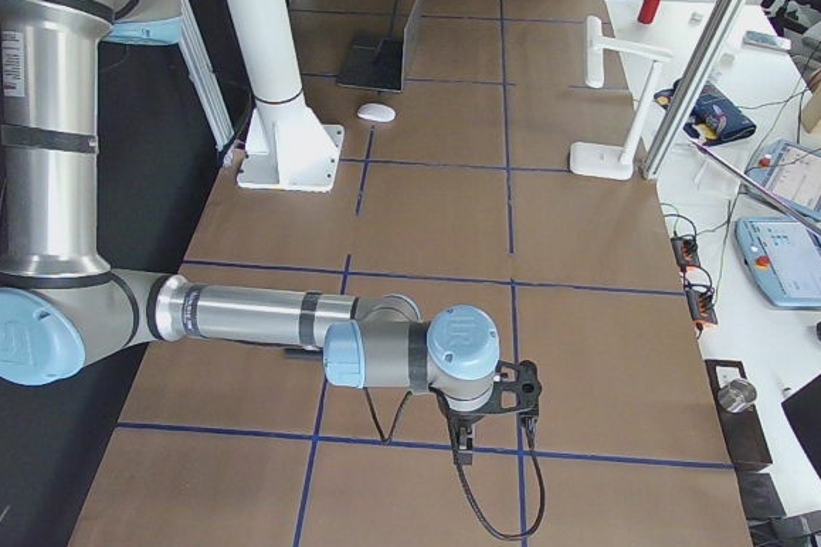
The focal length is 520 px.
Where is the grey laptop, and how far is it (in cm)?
(376, 64), 173.8 cm
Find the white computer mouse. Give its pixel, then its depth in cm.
(375, 112), 157.5 cm
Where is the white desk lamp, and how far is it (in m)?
(590, 159), 1.452 m
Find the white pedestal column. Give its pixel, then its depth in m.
(288, 146), 1.381 m
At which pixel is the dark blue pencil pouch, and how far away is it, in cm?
(715, 116), 171.6 cm
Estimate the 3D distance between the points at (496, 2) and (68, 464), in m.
2.006
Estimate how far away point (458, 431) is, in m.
0.723
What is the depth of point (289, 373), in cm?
109.9
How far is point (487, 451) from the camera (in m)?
1.010
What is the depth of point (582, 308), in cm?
119.8
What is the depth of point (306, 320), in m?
0.701
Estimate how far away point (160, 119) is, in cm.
129.1
